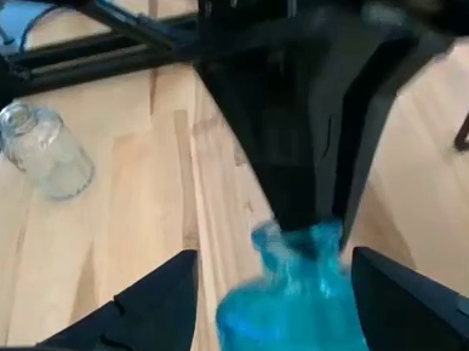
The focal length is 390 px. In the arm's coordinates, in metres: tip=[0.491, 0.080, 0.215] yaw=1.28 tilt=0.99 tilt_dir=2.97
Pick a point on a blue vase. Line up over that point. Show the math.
Blue vase: at (295, 350)
Where the gripper would land: (283, 289)
Error right in the image ≈ 0.003 m
Error up in the image ≈ -0.016 m
Image right, in the arm's axes = (cos(yaw), sin(yaw)) = (cos(1.28), sin(1.28)) = (0.287, 0.958)
Image up, in the arm's axes = (-sin(yaw), cos(yaw)) = (-0.958, 0.287)
Move = error right × image right + error up × image up = 0.003 × (0.287, 0.958) + (-0.016) × (-0.958, 0.287) = (0.016, -0.002) m
New position = tip + move = (0.491, 0.080) + (0.016, -0.002) = (0.507, 0.078) m
Distance to move = √(0.016² + (-0.002)²) = 0.016 m
Lined up before the move (within 0.02 m)? 0.016 < 0.02, so yes
